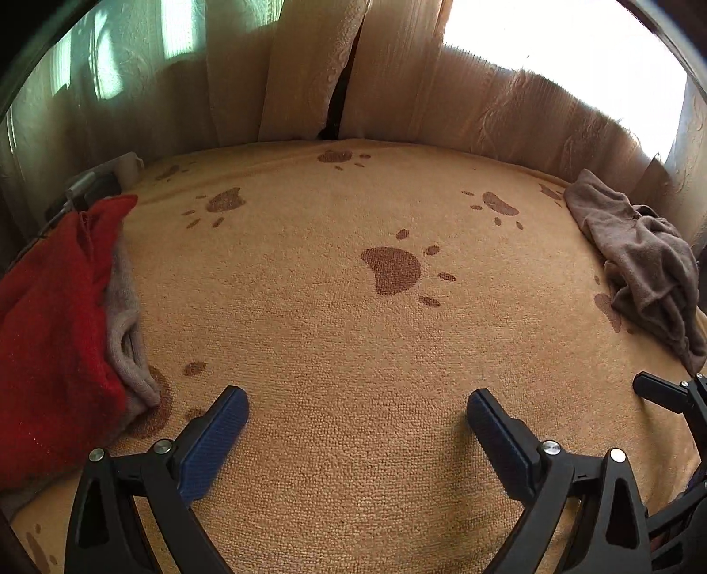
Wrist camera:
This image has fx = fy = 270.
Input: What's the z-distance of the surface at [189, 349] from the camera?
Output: 125 millimeters
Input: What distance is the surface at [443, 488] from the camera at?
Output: 92 millimeters
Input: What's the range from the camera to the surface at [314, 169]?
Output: 246 millimeters
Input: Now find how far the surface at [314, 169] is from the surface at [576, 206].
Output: 333 millimeters
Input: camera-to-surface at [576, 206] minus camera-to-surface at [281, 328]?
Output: 113 millimeters
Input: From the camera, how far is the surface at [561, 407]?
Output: 112 millimeters
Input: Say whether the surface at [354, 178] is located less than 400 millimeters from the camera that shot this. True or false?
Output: true
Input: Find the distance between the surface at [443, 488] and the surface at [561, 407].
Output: 83 millimeters
